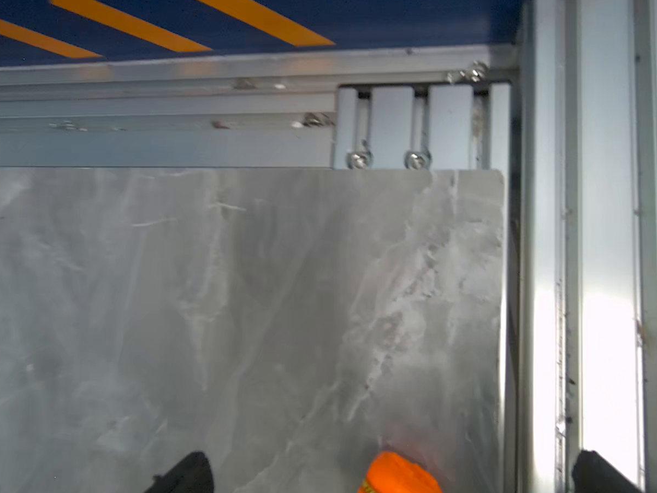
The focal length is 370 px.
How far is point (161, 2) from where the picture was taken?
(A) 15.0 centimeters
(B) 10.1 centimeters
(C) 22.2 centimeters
C
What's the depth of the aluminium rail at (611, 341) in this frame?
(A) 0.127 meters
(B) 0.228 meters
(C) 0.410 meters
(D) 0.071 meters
A
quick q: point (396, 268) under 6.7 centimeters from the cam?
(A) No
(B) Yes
A
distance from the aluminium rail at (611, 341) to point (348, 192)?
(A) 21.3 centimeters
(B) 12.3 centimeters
B
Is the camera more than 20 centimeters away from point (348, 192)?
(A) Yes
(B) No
B
